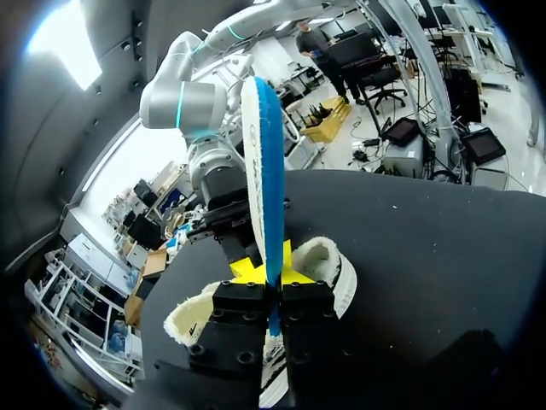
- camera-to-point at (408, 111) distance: 1453 mm
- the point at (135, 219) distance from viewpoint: 2592 mm
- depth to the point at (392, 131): 875 mm
